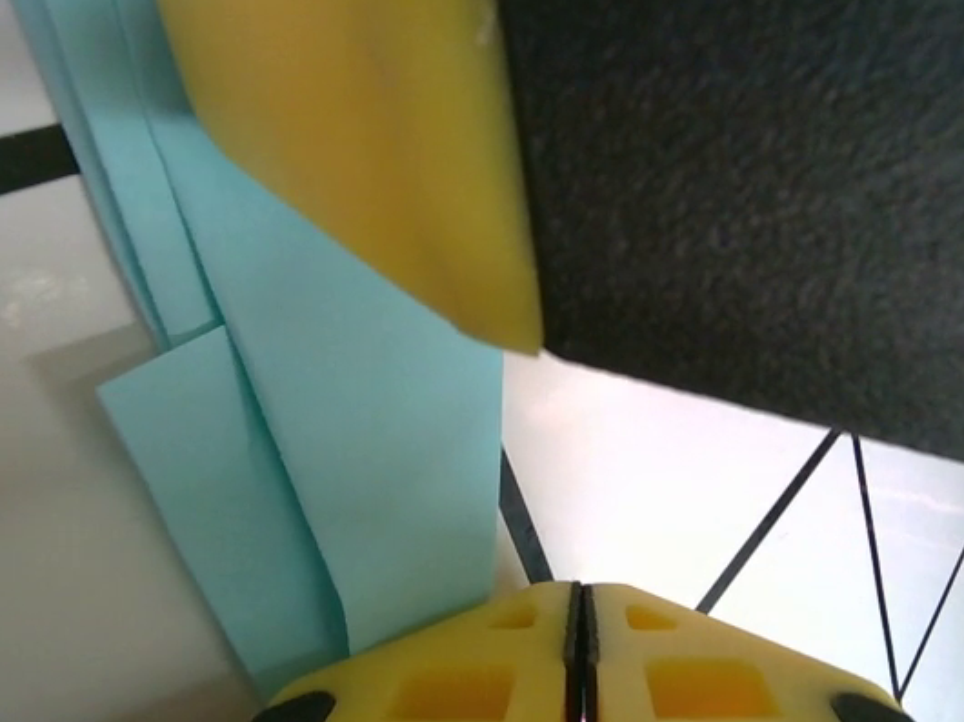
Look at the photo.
Measured at the fingertips, my distance to the paper at (184,411) is 55 mm.
